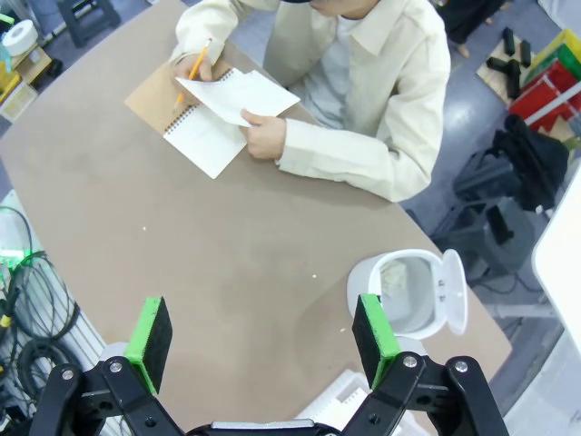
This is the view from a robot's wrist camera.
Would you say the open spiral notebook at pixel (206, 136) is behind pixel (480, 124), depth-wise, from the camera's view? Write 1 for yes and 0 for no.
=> 0
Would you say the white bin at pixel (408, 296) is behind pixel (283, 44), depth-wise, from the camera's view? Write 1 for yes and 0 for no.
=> 0
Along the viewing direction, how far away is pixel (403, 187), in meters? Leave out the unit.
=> 0.573
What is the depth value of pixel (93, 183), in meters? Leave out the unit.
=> 0.579
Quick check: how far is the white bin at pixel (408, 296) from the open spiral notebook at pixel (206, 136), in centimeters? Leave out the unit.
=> 48.1
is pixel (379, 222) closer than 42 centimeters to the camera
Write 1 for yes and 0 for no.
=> 0
